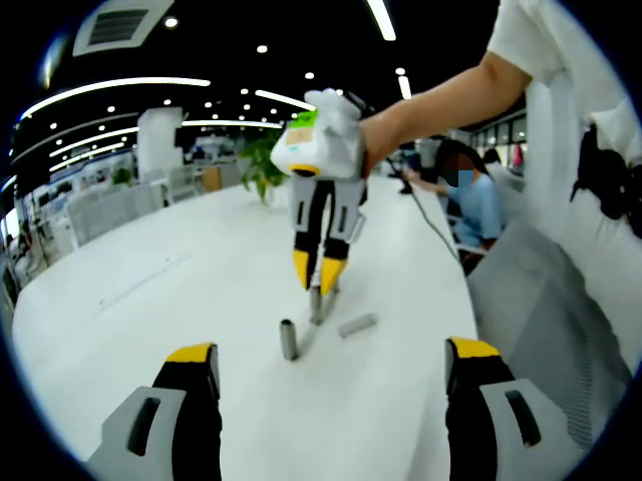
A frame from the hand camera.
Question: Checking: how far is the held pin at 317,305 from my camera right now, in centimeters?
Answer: It's about 25.3 cm away.

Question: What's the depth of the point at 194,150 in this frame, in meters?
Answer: Somewhere near 4.157 m.

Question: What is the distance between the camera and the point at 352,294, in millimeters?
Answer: Depth: 326 mm.

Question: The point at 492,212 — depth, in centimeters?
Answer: 84.1 cm from the camera.

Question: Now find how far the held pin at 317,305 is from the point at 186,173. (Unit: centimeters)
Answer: ~320.7 cm

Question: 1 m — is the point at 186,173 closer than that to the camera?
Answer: nope

